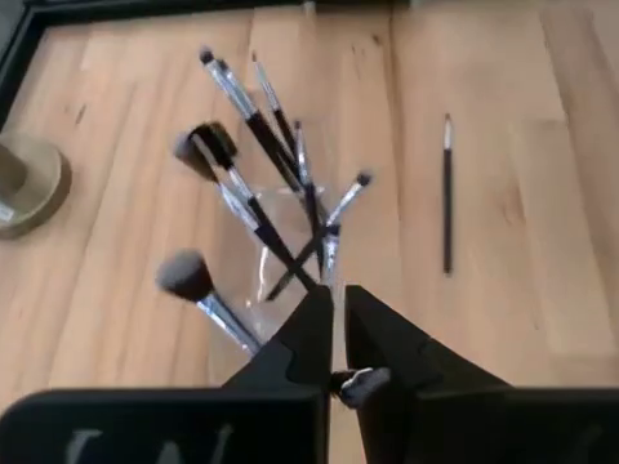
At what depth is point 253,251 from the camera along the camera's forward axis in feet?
1.07

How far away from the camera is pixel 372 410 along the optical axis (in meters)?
0.08

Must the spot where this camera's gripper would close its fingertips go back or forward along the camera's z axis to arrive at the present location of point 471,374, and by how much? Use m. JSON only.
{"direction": "back", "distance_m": 0.046}

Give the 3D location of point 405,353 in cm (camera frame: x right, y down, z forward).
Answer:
(1.6, 2.0, 6.9)

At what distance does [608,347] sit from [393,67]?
0.912ft

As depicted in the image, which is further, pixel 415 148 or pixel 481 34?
pixel 481 34

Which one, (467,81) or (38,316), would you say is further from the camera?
(467,81)

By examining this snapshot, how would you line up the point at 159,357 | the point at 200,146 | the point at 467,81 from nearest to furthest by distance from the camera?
the point at 200,146 < the point at 159,357 < the point at 467,81

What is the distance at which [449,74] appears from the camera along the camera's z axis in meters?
0.37

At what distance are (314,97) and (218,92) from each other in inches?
3.70

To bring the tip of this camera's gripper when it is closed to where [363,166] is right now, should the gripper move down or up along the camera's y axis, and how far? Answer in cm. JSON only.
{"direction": "up", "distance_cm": 7.3}

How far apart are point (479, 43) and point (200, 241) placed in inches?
12.10

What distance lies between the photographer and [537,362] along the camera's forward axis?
0.877 feet

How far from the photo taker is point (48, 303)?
1.073 feet

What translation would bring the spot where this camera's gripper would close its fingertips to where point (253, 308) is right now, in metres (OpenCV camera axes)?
(-0.049, 0.036, 0.196)

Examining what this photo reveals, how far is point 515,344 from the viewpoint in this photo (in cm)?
27.3

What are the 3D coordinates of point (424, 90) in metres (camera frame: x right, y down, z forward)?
(0.102, -0.124, 0.370)

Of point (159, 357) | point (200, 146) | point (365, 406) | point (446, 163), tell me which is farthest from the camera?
point (446, 163)

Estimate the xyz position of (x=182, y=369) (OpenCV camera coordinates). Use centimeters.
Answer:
(-9.0, 9.7, 29.3)

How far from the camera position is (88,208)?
0.36 m

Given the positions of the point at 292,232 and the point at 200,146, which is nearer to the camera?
the point at 200,146

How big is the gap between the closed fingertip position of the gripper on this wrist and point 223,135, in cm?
15.7

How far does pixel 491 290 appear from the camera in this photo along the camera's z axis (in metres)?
0.29

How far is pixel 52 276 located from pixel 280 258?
210mm

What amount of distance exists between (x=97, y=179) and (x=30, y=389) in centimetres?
18.0

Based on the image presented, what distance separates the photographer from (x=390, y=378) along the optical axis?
68 mm

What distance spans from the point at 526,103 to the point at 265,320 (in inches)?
10.96
